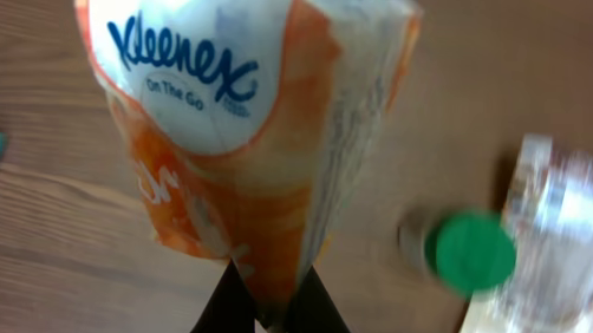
How wide do my fingers need to spread to hold the green-lidded jar? (Unit: mm) Leave out the unit.
Answer:
62
Depth of the green-lidded jar from the viewer? (Unit: mm) Leave out the unit.
Answer:
291
